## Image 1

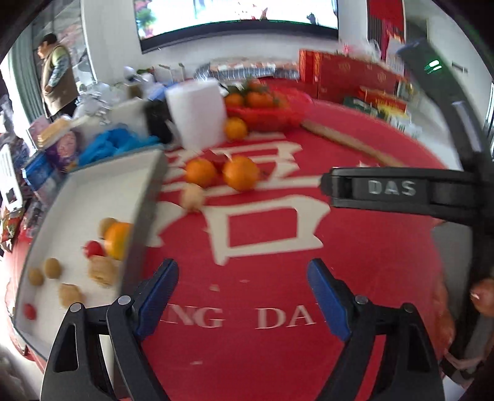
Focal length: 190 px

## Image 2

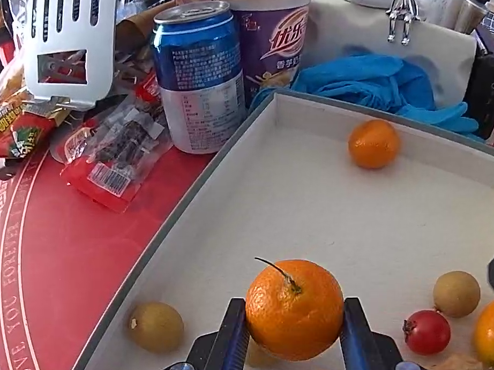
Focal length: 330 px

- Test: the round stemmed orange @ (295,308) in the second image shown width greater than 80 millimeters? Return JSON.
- {"value": false}
